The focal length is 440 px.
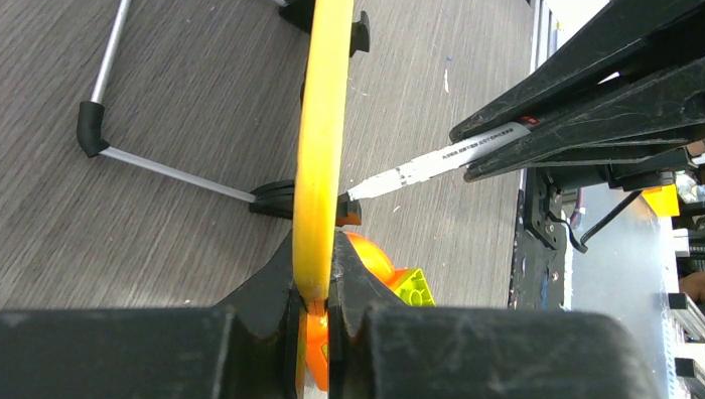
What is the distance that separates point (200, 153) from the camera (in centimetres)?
24.2

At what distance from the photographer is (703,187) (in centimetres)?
298.1

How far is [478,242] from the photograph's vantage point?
1.409 feet

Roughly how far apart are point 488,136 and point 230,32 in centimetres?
18.3

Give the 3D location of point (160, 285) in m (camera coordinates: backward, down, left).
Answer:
(-0.214, 0.043, 0.097)

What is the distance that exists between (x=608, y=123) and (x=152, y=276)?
20.5 cm

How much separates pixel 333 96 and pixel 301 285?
1.37 inches

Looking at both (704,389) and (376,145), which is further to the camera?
(704,389)

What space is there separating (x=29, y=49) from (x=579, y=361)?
244 mm

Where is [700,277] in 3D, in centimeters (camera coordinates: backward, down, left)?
(-291.7, 49.4, -220.3)

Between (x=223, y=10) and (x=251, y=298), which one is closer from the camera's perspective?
(x=251, y=298)

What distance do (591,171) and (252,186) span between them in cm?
40.7

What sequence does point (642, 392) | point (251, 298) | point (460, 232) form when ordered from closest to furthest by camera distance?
point (642, 392) → point (251, 298) → point (460, 232)

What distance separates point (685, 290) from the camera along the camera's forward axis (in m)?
2.914

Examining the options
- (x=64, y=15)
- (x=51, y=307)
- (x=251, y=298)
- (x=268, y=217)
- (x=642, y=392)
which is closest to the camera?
(x=642, y=392)

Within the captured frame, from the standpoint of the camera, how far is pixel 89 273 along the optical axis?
192mm

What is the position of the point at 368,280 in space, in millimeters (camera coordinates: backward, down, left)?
(-98, 18, -3)

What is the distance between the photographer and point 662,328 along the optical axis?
2.506 ft

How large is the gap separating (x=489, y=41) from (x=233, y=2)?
0.360 meters

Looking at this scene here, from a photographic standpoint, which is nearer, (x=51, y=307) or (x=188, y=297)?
(x=51, y=307)

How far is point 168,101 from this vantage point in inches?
9.22

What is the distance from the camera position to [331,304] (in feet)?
0.275

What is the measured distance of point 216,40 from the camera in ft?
0.864
